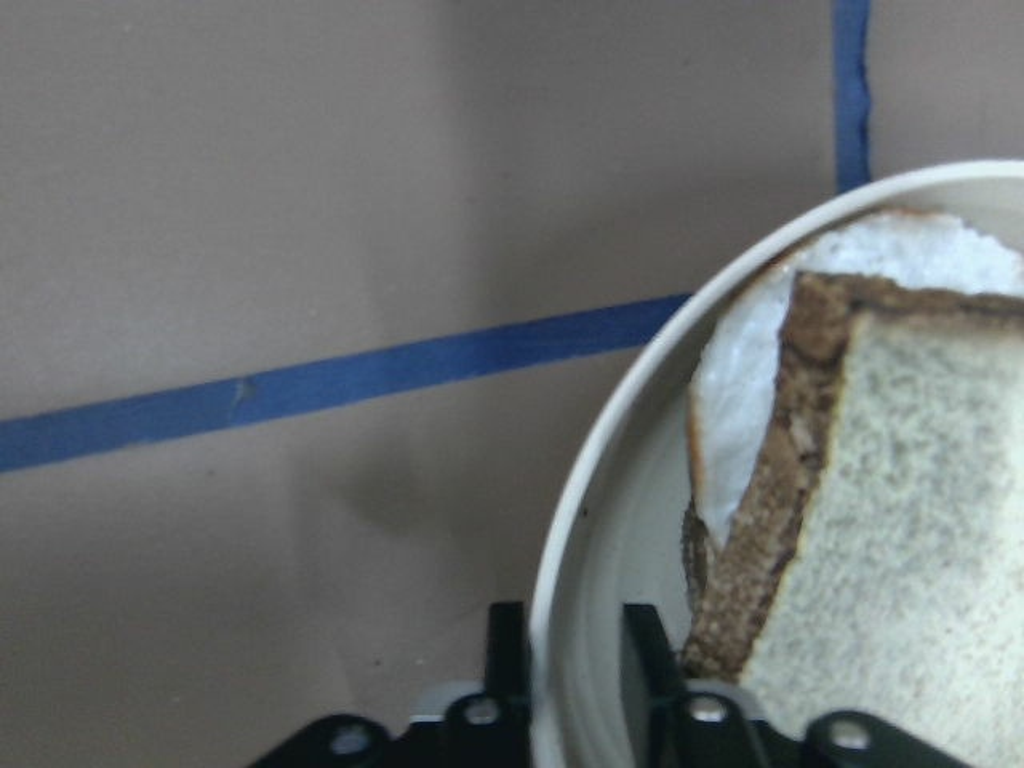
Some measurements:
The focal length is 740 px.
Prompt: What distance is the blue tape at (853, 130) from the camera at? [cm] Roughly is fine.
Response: 17 cm

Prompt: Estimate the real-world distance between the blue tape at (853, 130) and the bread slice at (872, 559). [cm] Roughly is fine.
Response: 10 cm

